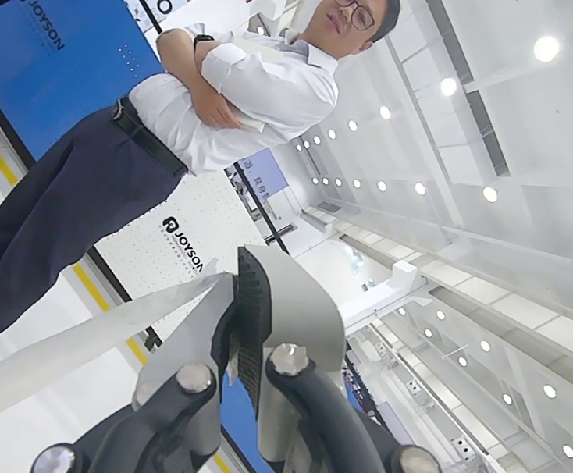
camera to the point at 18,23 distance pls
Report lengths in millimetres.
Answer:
Close to 1638 millimetres.
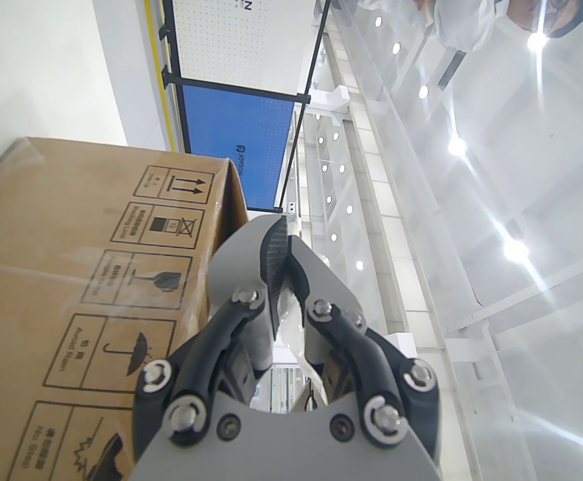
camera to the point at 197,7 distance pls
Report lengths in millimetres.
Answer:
Close to 1723 millimetres.
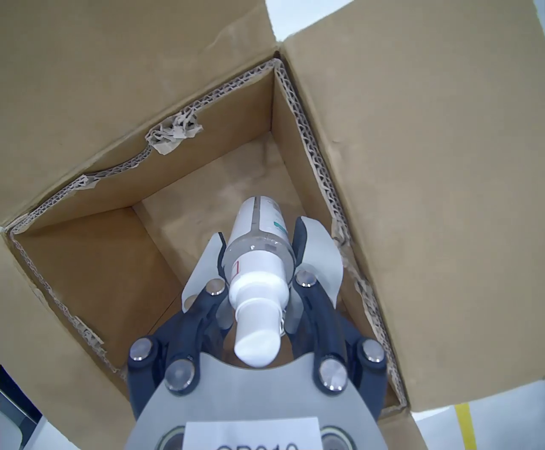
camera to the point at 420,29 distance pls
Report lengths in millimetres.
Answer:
Close to 82 millimetres.
